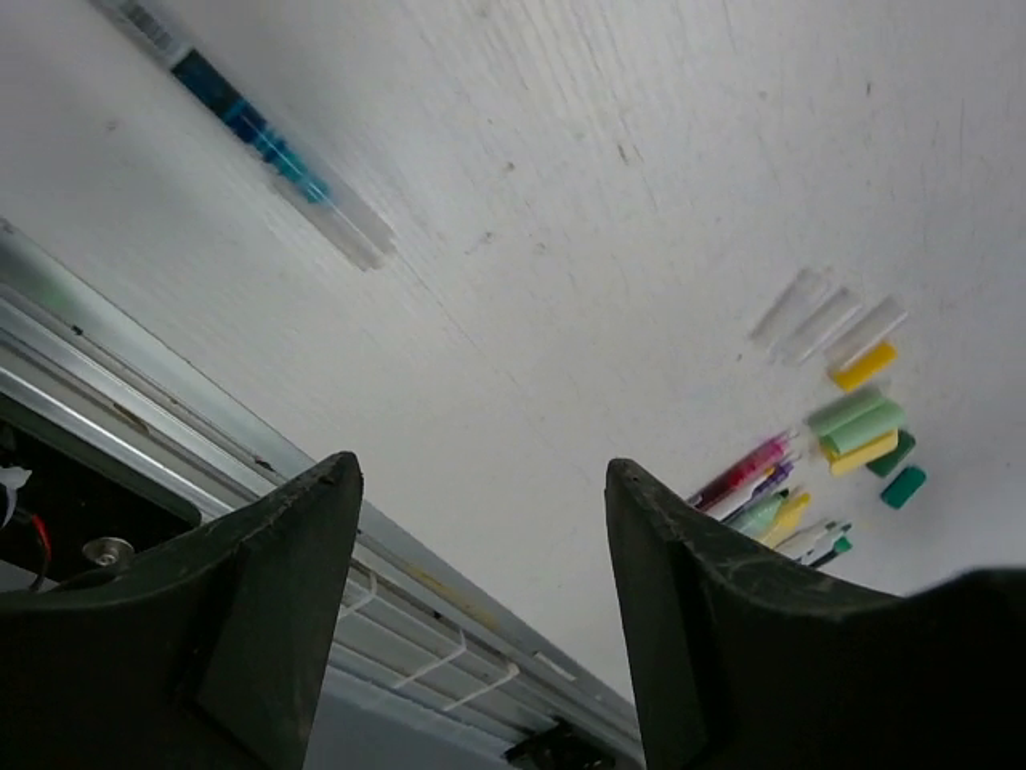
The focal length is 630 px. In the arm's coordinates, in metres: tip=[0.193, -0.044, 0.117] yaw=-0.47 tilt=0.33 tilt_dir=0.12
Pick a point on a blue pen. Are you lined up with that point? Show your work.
Blue pen: pixel (258, 135)
Where the gripper would land: (409, 254)
Offset right in the picture ≈ -0.041 m
Offset up in the picture ≈ 0.049 m
Picture right, in the arm's axes = (cos(yaw), sin(yaw)) = (cos(-0.47), sin(-0.47)) = (0.892, -0.453)
Picture up, in the arm's axes = (-sin(yaw), cos(yaw)) = (0.453, 0.892)
Move = offset right * picture right + offset up * picture up = -0.041 * (0.892, -0.453) + 0.049 * (0.453, 0.892) = (-0.014, 0.062) m
Target = tip + move = (0.193, -0.044) + (-0.014, 0.062) = (0.179, 0.018) m
Distance to move = sqrt((-0.014)^2 + 0.062^2) = 0.064 m
Lined up (within 0.02 m)? 0.064 >= 0.02, so no
